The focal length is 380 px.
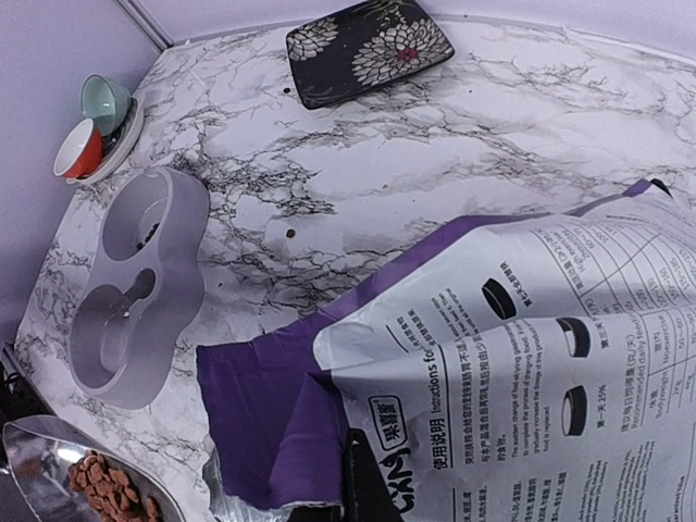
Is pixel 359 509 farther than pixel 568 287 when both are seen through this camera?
No

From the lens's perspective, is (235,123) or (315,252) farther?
(235,123)

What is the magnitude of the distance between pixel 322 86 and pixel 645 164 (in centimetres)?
37.9

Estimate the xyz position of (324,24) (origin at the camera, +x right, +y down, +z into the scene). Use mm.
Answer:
(-21, -341, 476)

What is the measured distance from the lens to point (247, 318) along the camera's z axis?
362 millimetres

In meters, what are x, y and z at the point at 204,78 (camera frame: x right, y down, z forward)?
(-0.227, -0.303, 0.558)

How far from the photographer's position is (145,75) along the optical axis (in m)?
0.682

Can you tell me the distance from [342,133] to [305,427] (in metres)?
0.372

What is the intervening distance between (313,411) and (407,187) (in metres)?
0.295

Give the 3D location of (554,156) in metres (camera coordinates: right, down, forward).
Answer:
(0.210, -0.100, 0.316)

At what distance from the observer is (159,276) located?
35.5cm

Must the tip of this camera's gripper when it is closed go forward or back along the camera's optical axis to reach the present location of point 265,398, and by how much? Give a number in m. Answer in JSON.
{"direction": "forward", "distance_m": 0.025}

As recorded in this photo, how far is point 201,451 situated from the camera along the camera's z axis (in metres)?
0.324

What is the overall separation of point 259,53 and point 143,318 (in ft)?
1.433

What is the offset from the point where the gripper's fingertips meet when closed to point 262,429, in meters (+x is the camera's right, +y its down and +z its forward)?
(-0.025, 0.001, 0.013)

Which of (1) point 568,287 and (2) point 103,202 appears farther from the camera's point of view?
(2) point 103,202

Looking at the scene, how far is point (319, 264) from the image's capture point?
0.357 m

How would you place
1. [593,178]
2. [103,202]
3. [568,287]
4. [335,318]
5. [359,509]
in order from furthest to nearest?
[103,202], [593,178], [335,318], [568,287], [359,509]

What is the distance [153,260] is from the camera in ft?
1.195

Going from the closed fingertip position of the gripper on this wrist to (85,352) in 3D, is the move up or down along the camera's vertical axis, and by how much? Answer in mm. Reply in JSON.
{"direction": "down", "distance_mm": 66}

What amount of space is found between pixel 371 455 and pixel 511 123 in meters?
0.365

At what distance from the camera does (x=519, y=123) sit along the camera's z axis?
341 millimetres

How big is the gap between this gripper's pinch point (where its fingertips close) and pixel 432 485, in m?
0.038

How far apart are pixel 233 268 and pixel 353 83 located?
10.18 inches

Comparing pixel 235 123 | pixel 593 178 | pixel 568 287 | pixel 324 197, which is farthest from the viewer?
pixel 235 123

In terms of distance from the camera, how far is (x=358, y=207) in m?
0.366

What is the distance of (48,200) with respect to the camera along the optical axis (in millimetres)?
571
